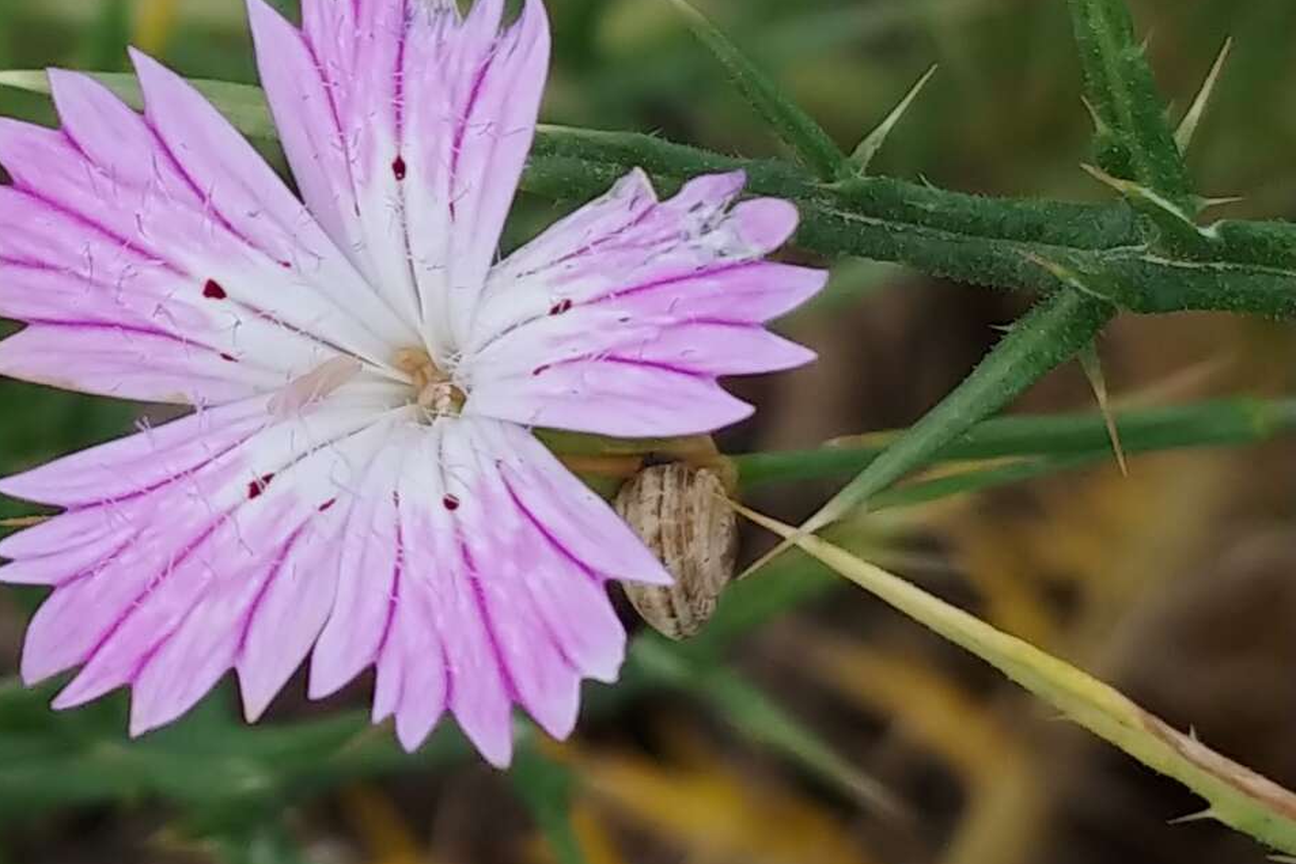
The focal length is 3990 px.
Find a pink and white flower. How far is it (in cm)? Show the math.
Position in the image: (351, 360)
Endpoints: (0, 569), (735, 177)
Apparent size = √((735 - 0)² + (569 - 177)²) = 833 px
Real size ≈ 2.5 cm
Depth = focal length × real size / apparent size = 3990 × 2.5 / 833 = 12.0 cm
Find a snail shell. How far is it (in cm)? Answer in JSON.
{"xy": [679, 541], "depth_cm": 11.3}
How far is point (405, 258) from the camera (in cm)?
12.3
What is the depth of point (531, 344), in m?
0.118
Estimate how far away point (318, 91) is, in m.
0.123
